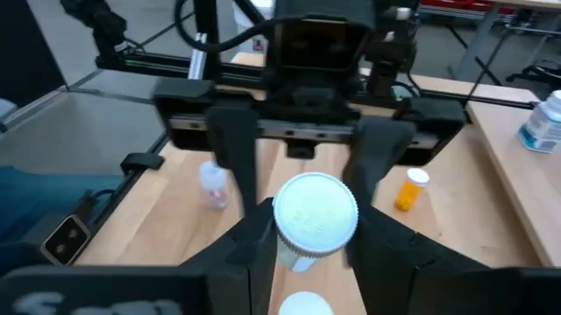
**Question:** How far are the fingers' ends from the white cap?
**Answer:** 1.8 centimetres

